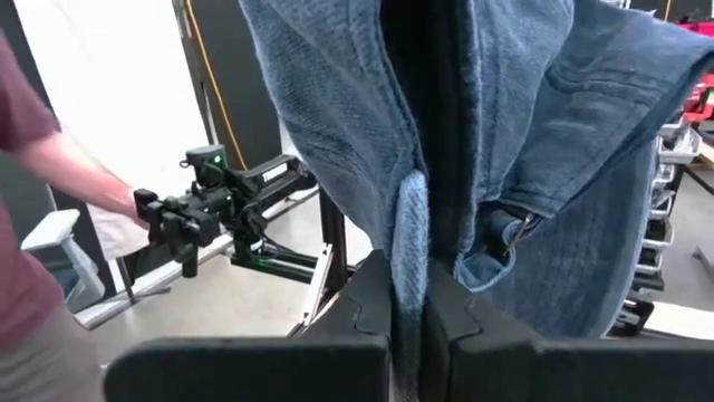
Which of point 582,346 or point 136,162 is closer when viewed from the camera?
point 582,346

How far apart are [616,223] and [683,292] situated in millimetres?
2595

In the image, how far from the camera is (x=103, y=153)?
186.1 centimetres

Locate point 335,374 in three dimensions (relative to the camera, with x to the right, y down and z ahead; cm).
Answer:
(-0.2, 1.6, 3.4)

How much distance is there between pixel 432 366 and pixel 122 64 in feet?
7.816

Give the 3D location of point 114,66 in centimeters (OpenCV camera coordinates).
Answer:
(-129.3, -72.2, 187.1)

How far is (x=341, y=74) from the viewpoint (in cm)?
8.6

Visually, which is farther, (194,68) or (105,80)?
(194,68)

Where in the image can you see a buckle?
(518, 227)

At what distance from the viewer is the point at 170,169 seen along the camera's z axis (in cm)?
224.1

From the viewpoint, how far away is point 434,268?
0.087m

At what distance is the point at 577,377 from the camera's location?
3.3cm

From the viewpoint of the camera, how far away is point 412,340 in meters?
0.078

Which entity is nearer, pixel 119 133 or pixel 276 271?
pixel 276 271

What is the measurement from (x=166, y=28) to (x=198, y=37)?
28.3 cm

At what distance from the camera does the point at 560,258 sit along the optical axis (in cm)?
16.2

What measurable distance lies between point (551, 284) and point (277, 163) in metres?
0.833

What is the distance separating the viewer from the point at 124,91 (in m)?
1.930
